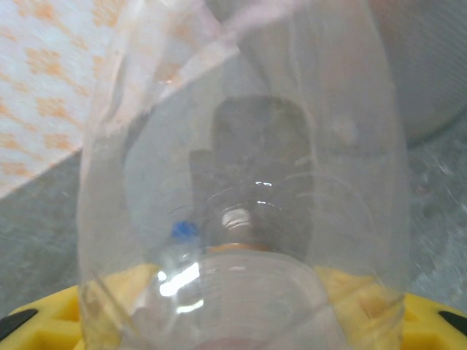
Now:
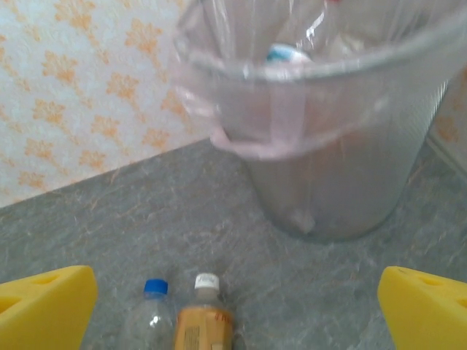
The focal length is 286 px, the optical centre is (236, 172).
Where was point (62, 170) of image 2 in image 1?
[82, 127]
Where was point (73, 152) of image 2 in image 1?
[85, 104]
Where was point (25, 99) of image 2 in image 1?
[15, 52]
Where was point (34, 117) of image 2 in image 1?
[33, 72]
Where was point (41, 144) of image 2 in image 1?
[51, 101]
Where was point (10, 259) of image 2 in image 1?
[54, 219]
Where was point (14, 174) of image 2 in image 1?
[39, 139]
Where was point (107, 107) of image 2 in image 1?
[102, 44]
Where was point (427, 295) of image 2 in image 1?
on the gripper
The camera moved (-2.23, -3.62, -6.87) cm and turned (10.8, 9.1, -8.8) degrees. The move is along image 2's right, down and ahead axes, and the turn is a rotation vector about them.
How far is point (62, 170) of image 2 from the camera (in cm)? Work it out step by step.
Same point in image 1: (82, 127)
Lens distortion: small
Corrected for the turn = (82, 127) rotated by (-10.8, -9.1, 8.8) degrees = (27, 151)
Parallax in x = 27 - 62 = -35 px
Pixels from centre = 27 - 236 = -209 px
Depth = (focal length · move right - pixels from centre · move ahead) / parallax = (286 · (-2.23) - (-209) · (-6.87)) / (-35) = (-637.78 - 1435.83) / (-35) = -2073.61 / (-35) = 59.2 cm
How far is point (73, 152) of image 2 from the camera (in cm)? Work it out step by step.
Same point in image 1: (85, 104)
Lens distortion: small
Corrected for the turn = (85, 104) rotated by (-10.8, -9.1, 8.8) degrees = (37, 128)
Parallax in x = 37 - 73 = -36 px
Pixels from centre = 37 - 236 = -199 px
Depth = (focal length · move right - pixels from centre · move ahead) / parallax = (286 · (-2.23) - (-199) · (-6.87)) / (-36) = (-637.78 - 1367.13) / (-36) = -2004.91 / (-36) = 55.7 cm
